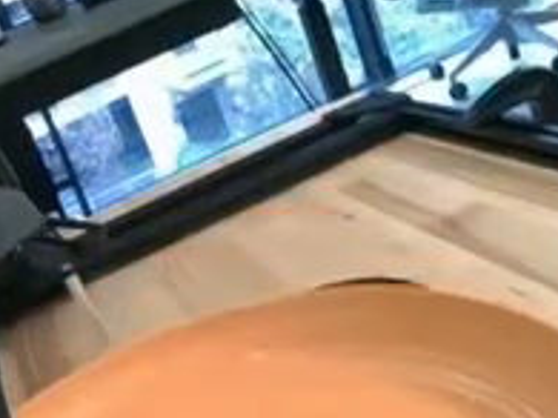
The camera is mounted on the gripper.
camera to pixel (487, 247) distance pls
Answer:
22.7 inches from the camera.
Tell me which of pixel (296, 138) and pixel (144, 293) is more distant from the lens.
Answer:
Pixel (296, 138) is further.
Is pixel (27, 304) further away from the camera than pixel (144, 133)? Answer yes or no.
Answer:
no
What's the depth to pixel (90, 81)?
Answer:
Looks like 45.1 inches.
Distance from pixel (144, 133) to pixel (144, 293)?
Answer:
~101.6 inches
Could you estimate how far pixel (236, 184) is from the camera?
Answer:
Around 32.3 inches.
